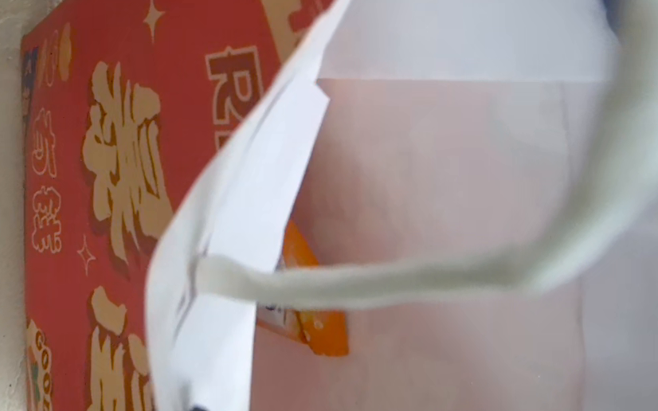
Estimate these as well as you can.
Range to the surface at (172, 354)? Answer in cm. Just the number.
8.3

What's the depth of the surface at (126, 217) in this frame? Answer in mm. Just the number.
129

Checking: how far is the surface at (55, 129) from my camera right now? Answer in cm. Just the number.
18.4

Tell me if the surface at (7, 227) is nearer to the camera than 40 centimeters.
Yep.

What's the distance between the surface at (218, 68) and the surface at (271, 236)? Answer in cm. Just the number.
3.2

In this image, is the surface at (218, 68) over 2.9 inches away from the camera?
Yep.

